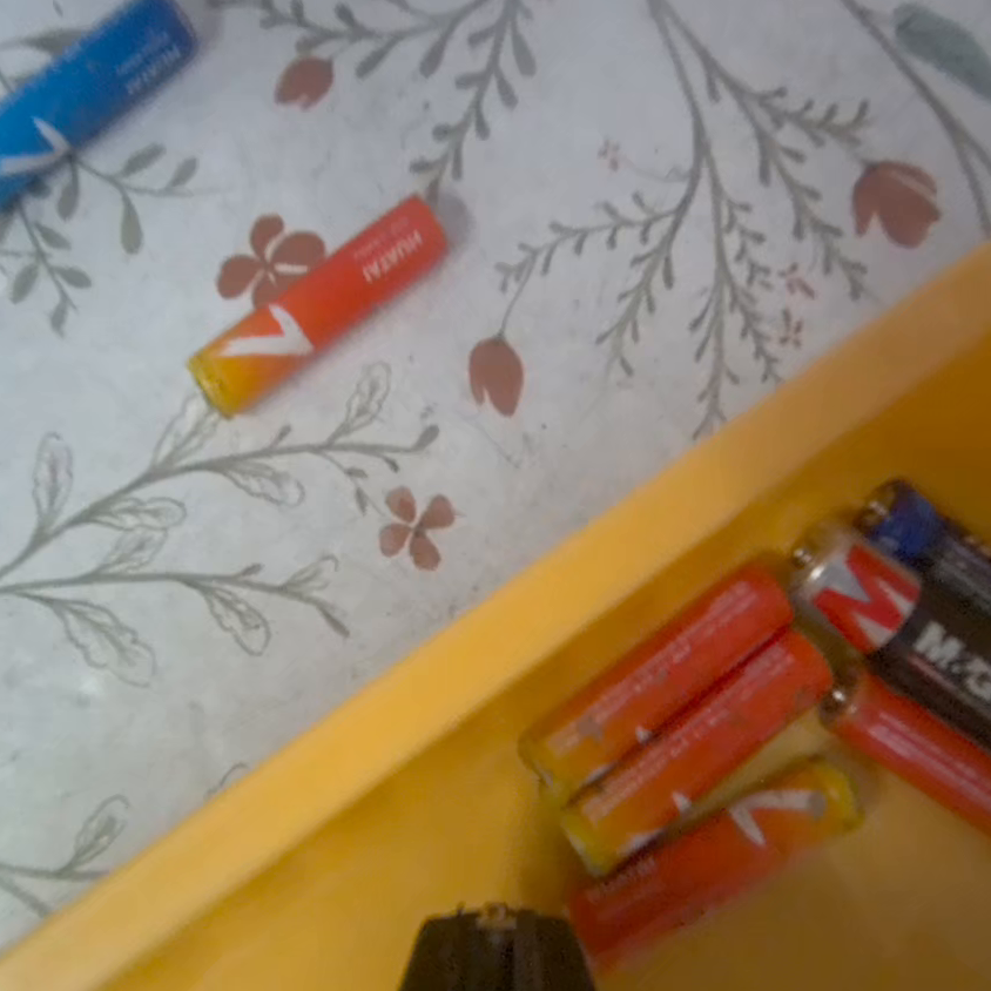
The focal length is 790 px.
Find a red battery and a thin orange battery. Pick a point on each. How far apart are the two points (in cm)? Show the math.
Red battery: at (875, 718), depth ≈ 11.4 cm
Thin orange battery: at (296, 325), depth ≈ 12.2 cm
Difference across the image ≈ 10.2 cm
Depth difference = 12.2 − 11.4 = 0.8 cm
Distance = √(difference across the image² + depth difference²) = √(10.2² + 0.8²) = 10.2 cm
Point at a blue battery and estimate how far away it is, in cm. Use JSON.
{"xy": [140, 47], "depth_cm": 12.7}
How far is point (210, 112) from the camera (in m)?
0.135
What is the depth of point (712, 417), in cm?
13.4
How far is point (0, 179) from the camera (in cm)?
12.4
